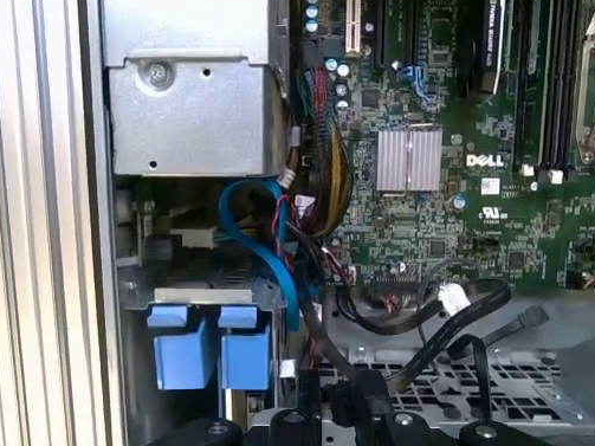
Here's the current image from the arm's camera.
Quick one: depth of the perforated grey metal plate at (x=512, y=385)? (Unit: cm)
about 31.7 cm
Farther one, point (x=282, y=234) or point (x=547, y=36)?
point (x=547, y=36)
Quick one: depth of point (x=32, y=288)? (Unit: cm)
about 37.6 cm
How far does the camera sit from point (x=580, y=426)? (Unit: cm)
about 26.3 cm
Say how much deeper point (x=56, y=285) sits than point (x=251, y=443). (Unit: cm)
about 26.6 cm
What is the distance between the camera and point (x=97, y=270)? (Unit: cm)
about 19.6 cm
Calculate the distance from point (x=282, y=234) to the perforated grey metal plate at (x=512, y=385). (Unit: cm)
about 20.0 cm
